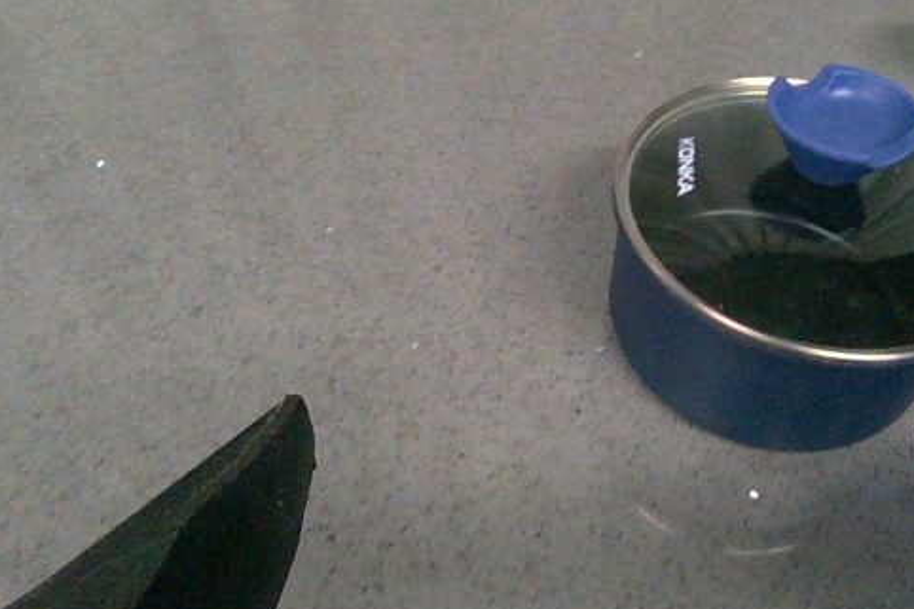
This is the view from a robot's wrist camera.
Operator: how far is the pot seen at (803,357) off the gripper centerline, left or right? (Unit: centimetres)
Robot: Just about 8.5 cm to the right.
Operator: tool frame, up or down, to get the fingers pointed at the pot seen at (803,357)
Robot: You'd move down.
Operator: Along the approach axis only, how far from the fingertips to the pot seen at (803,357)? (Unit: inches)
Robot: Still 5.4 in.
